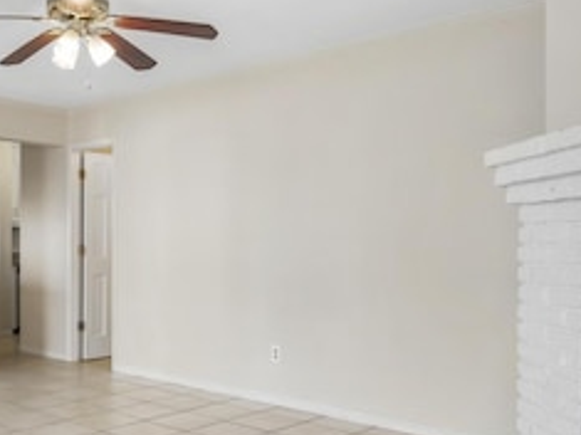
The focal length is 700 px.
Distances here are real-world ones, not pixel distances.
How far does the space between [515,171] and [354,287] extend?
1872mm

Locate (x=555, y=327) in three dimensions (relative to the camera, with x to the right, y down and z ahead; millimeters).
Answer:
(906, 394, 2746)

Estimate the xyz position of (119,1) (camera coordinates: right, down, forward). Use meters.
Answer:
(-0.88, -1.10, 3.49)

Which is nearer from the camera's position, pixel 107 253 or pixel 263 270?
pixel 263 270

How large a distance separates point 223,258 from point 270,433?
145 centimetres

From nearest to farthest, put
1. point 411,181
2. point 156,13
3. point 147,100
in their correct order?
point 156,13
point 411,181
point 147,100

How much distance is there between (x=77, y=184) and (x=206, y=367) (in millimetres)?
2271

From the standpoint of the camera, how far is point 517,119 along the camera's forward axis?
409cm

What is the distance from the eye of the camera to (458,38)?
4.26 metres

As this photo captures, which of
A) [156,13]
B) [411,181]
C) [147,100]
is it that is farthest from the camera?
[147,100]

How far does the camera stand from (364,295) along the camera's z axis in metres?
4.59

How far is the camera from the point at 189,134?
5.51m

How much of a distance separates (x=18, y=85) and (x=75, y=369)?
2.57 meters

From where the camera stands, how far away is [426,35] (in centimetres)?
437

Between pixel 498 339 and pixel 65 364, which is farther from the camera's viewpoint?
pixel 65 364

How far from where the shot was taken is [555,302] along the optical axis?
2755 mm

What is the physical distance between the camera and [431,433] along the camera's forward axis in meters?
4.35

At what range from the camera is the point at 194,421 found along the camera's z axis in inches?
179

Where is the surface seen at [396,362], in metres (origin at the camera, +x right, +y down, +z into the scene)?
(0.60, 0.88, 4.47)

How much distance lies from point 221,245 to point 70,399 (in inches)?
63.1

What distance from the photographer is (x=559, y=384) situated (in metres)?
2.70

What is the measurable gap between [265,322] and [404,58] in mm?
2004
